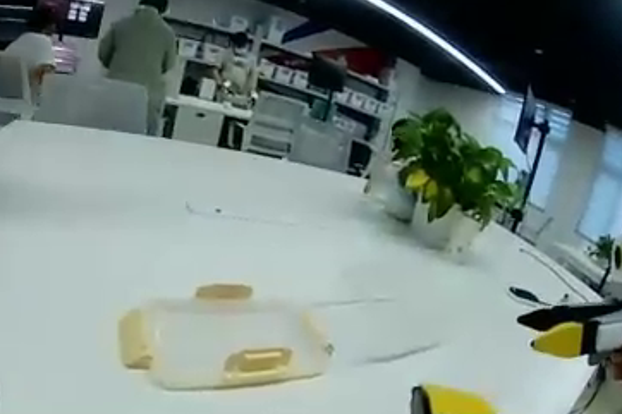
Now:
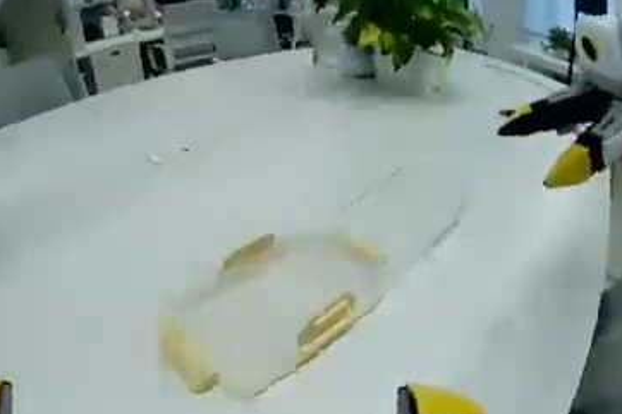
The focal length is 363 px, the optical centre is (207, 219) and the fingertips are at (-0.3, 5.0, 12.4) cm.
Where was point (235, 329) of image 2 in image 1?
[182, 339]
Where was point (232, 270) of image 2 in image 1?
[203, 302]
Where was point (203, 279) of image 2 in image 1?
[175, 295]
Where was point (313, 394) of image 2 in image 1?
[222, 411]
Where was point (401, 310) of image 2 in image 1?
[328, 389]
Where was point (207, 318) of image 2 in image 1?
[164, 322]
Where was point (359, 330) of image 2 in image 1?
[285, 387]
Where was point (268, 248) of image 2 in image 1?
[242, 299]
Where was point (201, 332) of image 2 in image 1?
[153, 324]
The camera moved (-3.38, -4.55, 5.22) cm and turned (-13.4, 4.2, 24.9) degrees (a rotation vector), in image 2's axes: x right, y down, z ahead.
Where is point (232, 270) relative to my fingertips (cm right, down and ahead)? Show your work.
Same point in image 1: (203, 302)
Lens distortion: small
Without the rotation = (203, 302) rotated by (13.4, -4.2, -24.9) degrees = (194, 218)
Parallax in y = 218 - 270 = -52 px
Pixels from centre = 218 - 219 = -1 px
Depth = (focal length * move down - pixels from centre * move ahead) / parallax = (363 * (-4.55) - (-1) * 5.22) / (-52) = (-1651.65 - (-5.22)) / (-52) = -1646.43 / (-52) = 31.7 cm
Right of the camera = (x - centre x) * depth / focal length = (232 - 207) * 31.7 / 363 = 2.2 cm
Down from the camera = (y - centre y) * depth / focal length = (270 - 219) * 31.7 / 363 = 4.5 cm
Offset = (right, down, depth) - fingertips = (2.2, 4.5, 31.7) - (-0.3, 5.0, 12.4) = (2.5, -0.5, 19.3) cm
Between the fingers? no
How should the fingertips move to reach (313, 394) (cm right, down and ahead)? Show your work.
Same point in image 1: (222, 411)
Lens distortion: large, but it mostly cancels out here
Without the rotation = (222, 411) rotated by (13.4, -4.2, -24.9) degrees = (251, 298)
Parallax in y = 298 - 394 = -96 px
Pixels from centre = 298 - 219 = 79 px
Depth = (focal length * move down - pixels from centre * move ahead) / parallax = (363 * (-4.55) - 79 * 5.22) / (-96) = (-1651.65 - 412.38) / (-96) = -2064.03 / (-96) = 21.5 cm
Right of the camera: about 7.1 cm
Down from the camera: about 11.7 cm
Offset = (right, down, depth) - fingertips = (7.1, 11.7, 21.5) - (-0.3, 5.0, 12.4) = (7.4, 6.7, 9.1) cm
Between the fingers? no
